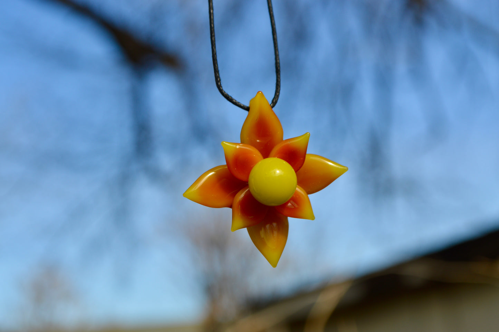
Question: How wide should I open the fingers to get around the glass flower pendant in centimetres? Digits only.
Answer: 4.1

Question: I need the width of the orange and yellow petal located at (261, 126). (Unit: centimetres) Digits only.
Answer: 1.1

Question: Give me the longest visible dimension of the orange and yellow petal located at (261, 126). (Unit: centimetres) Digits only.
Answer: 1.8

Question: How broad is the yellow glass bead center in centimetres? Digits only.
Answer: 1.2

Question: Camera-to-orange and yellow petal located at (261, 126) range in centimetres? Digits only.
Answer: 13.7

